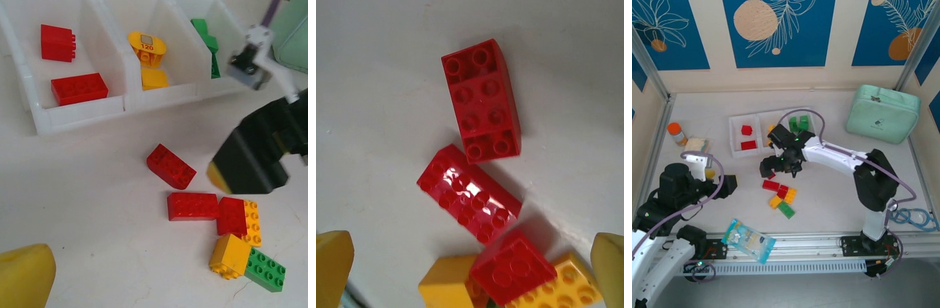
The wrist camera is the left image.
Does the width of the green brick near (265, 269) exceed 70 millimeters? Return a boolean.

False

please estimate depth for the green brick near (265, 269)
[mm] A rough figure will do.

About 333 millimeters

